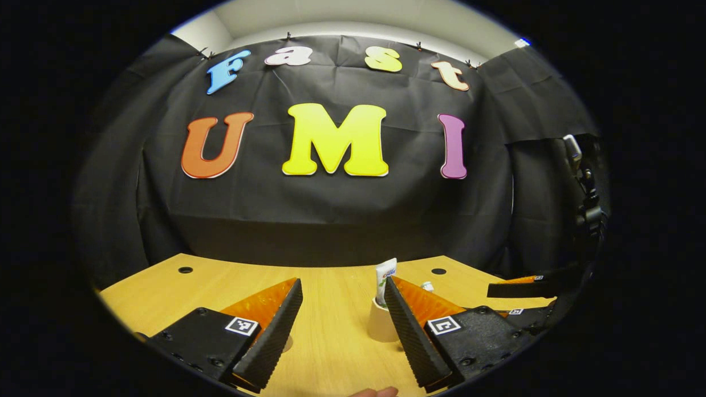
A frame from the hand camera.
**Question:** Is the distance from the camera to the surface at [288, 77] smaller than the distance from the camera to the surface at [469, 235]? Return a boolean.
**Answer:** True

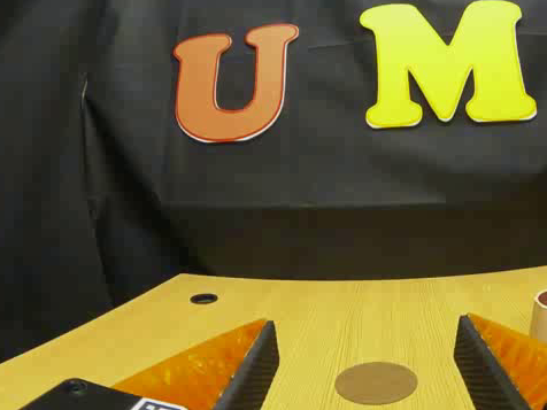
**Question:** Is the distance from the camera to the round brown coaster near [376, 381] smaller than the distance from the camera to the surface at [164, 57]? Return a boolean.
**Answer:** True

